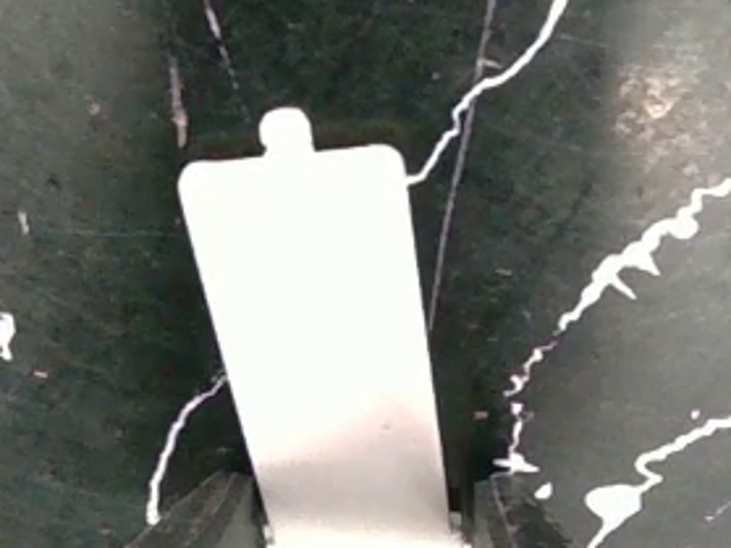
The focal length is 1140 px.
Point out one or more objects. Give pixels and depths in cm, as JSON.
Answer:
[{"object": "white battery cover", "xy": [326, 352], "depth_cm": 13.4}]

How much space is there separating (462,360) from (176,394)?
3.6 cm

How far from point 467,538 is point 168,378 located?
0.045 meters

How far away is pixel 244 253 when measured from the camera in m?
0.127

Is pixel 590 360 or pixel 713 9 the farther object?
pixel 590 360

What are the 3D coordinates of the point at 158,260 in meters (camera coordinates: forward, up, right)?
(0.131, 0.001, -0.023)

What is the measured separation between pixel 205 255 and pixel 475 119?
34 mm

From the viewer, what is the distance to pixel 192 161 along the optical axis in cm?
12.4

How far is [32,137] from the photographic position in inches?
4.86

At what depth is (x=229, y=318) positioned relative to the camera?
132 mm

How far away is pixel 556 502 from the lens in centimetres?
14.9

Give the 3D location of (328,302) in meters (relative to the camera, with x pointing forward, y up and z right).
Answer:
(0.130, -0.003, -0.004)

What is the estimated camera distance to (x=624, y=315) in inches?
5.20

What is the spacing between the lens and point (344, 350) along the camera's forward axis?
0.133m

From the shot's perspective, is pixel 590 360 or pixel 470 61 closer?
pixel 470 61

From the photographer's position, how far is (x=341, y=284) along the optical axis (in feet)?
0.423
